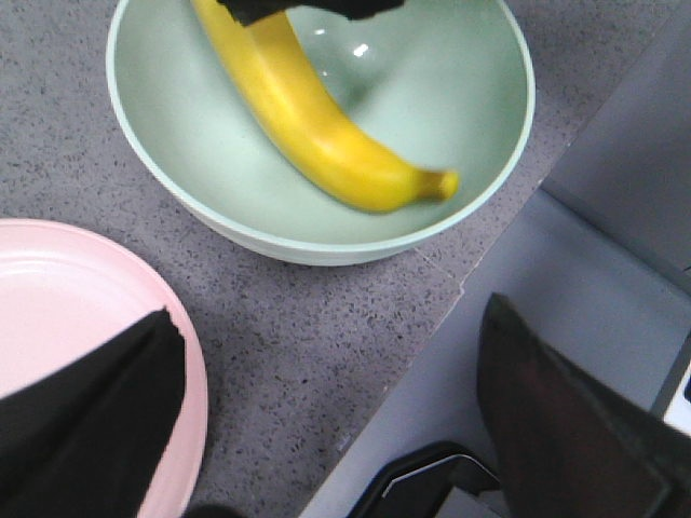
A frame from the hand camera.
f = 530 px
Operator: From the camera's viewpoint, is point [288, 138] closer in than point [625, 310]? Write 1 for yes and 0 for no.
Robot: 1
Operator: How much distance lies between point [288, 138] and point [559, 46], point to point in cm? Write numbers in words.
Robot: Twenty-three centimetres.
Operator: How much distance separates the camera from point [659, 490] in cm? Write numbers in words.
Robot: Six centimetres.
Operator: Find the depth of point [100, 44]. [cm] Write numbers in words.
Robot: Thirty-four centimetres.
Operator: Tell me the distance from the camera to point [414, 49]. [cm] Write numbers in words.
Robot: Thirty-one centimetres.
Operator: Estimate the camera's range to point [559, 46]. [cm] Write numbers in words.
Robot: Thirty-nine centimetres.
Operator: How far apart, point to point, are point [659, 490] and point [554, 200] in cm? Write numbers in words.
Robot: One hundred twenty-five centimetres.
